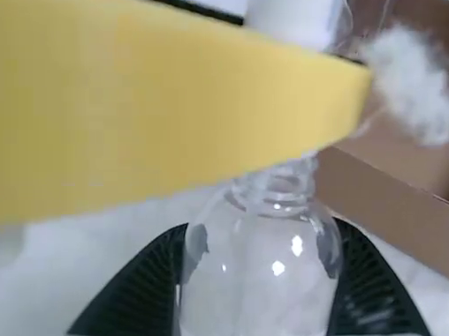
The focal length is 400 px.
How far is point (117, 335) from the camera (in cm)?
8.0
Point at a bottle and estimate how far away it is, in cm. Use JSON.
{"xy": [263, 246], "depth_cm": 10.4}
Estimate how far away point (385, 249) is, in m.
0.214
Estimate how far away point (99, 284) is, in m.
0.194
